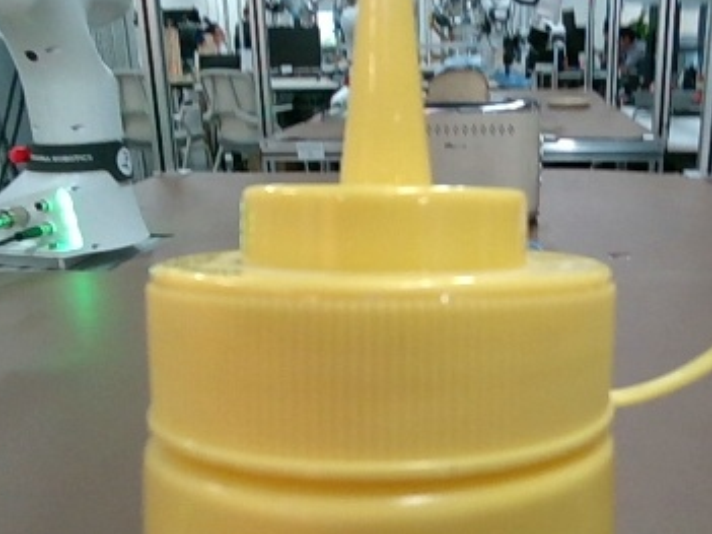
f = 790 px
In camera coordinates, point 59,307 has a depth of 88.5 cm.
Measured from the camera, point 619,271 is 93.1 cm away.
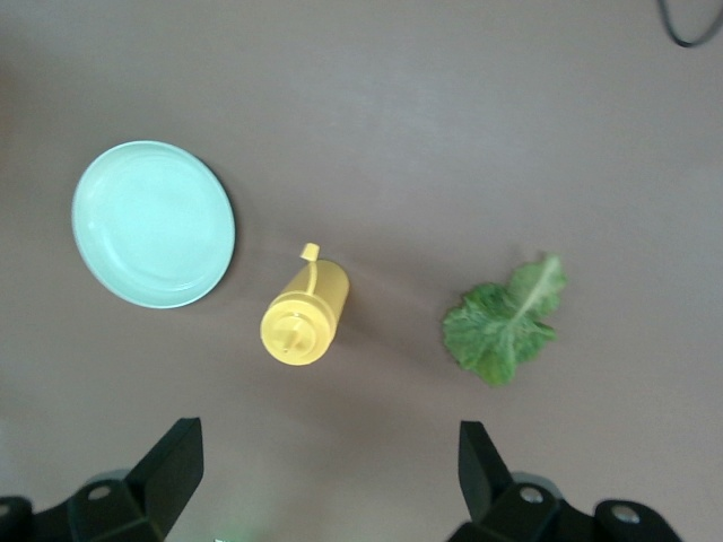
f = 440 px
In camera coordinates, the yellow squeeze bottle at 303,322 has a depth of 36.5 cm.
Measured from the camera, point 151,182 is 51.8 cm away.
